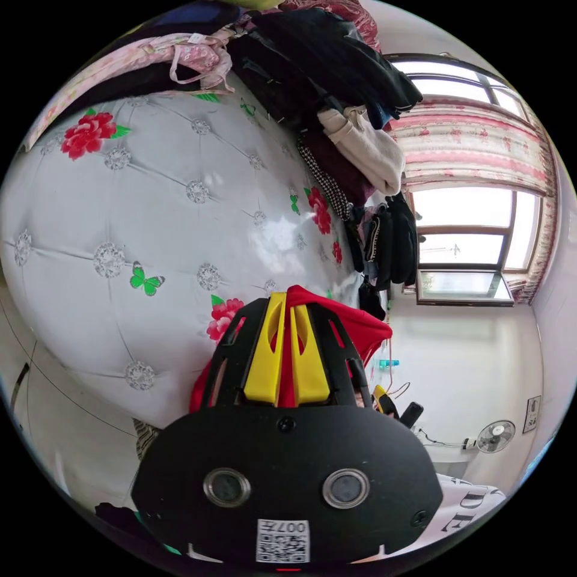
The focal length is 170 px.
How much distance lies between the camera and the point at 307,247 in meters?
0.395

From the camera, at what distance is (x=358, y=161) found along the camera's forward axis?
331 mm

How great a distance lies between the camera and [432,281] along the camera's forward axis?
1.894 metres

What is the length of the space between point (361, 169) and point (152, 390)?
59.0 cm

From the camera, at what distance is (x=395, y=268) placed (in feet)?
1.820

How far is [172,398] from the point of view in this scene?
146 millimetres

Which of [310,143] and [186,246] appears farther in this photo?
[310,143]

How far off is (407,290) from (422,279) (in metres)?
0.301

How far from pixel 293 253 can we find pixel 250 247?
115mm

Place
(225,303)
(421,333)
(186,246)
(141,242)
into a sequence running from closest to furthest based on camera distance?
1. (141,242)
2. (186,246)
3. (225,303)
4. (421,333)

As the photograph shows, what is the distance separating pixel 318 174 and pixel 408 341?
231.1cm

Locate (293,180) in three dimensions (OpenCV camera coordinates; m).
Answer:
(0.010, -0.267, 0.348)

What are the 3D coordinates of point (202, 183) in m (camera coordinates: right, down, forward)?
(-0.116, -0.146, 0.179)

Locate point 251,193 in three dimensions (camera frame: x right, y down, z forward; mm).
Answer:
(-63, -165, 250)

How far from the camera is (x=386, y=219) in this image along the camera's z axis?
1.579 feet

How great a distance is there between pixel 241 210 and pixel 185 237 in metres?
0.102

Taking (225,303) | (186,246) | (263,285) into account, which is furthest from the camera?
(263,285)

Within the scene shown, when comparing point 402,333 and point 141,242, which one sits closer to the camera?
point 141,242

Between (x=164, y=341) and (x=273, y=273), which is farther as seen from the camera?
(x=273, y=273)

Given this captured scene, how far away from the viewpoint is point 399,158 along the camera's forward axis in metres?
0.331

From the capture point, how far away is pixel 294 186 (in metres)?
0.353

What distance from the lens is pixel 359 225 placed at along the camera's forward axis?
569mm

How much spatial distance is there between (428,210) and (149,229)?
243.6 centimetres
